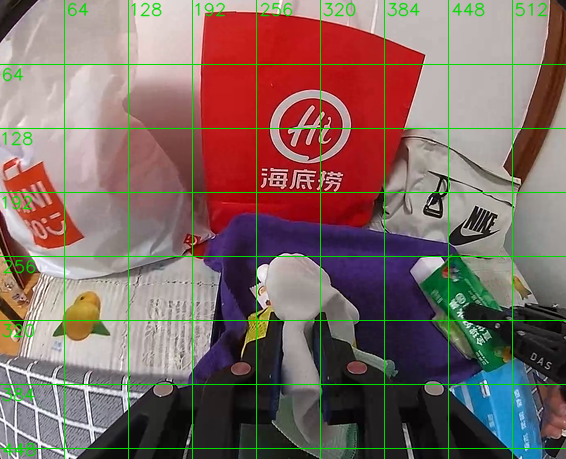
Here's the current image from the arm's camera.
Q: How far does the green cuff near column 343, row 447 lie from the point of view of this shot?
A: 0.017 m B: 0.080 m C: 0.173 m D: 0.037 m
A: B
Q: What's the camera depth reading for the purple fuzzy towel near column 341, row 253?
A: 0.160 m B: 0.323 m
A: B
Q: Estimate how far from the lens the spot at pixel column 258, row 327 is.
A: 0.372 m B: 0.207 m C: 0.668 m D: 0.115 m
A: B
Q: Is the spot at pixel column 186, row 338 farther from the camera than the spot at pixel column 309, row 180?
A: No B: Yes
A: A
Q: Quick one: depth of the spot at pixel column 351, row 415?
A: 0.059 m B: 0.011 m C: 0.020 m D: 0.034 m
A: A
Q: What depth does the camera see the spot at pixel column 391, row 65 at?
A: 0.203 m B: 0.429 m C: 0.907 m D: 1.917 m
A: A
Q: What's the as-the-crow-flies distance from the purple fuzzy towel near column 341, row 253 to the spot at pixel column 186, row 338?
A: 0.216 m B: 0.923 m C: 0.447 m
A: A
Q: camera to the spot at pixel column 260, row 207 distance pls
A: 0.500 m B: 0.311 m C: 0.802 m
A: B
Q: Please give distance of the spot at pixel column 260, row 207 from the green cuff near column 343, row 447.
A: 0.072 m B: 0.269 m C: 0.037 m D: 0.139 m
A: B
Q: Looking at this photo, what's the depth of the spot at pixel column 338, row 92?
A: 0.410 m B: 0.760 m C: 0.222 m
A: C
